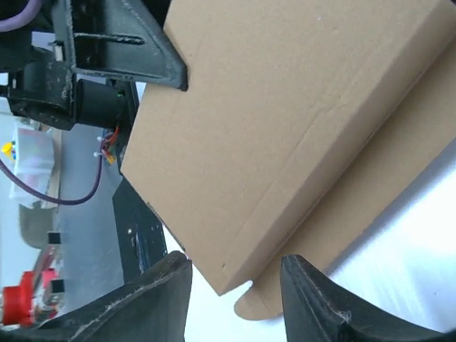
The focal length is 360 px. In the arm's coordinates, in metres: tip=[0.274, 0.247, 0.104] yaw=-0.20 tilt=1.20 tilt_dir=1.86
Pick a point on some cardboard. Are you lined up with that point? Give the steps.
Cardboard: at (295, 81)
Where the gripper would land if lowered straight down: (359, 257)
Offset right in the image ≈ 0.008 m (measured parallel to the ground, though from here the point appears left of the landing spot)
Offset up in the image ≈ 0.084 m
Image right, in the arm's axes = (cos(yaw), sin(yaw)) = (cos(-0.20), sin(-0.20)) = (0.980, -0.199)
Image up, in the arm's axes = (-sin(yaw), cos(yaw)) = (0.199, 0.980)
Move = offset right * image right + offset up * image up = 0.008 * (0.980, -0.199) + 0.084 * (0.199, 0.980) = (0.025, 0.081) m
New position = tip + move = (0.274, 0.247) + (0.025, 0.081) = (0.299, 0.328) m
Length of the move = sqrt(0.025^2 + 0.081^2) = 0.085 m
Lined up (within 0.02 m)? 0.085 >= 0.02, so no
